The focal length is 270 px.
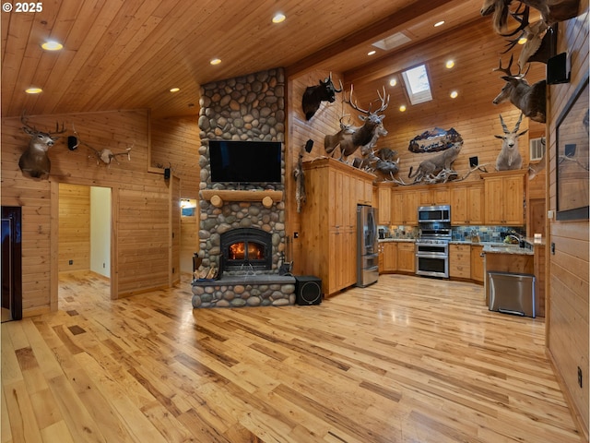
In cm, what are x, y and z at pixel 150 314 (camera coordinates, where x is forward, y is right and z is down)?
(400, -215, 138)

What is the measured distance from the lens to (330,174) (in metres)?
4.71

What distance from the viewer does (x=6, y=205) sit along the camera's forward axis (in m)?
3.77

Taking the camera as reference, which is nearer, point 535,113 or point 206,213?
point 535,113

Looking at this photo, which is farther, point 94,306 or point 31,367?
point 94,306

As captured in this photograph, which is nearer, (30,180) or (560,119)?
(560,119)

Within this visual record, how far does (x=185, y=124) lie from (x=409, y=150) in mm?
5966

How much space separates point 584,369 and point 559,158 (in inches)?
62.2

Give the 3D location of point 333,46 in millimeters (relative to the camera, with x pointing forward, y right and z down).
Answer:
(4004, 572, -2613)

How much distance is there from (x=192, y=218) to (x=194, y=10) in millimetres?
5156

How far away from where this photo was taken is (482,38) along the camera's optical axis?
5.14 m

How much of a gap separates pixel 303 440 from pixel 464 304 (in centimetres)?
388

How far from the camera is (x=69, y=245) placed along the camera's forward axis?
7.19 meters

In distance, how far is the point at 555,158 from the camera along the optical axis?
7.68ft

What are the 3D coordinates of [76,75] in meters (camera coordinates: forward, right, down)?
(2.98, -2.44, -1.63)

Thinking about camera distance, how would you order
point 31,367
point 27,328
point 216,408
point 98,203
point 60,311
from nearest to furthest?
point 216,408, point 31,367, point 27,328, point 60,311, point 98,203

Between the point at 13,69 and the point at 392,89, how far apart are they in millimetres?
7070

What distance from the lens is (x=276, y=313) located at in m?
3.95

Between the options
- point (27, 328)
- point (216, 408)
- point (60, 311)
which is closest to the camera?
point (216, 408)

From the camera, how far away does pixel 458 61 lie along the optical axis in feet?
19.2

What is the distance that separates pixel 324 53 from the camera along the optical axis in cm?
411

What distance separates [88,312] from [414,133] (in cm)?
832

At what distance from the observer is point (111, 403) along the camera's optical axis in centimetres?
197
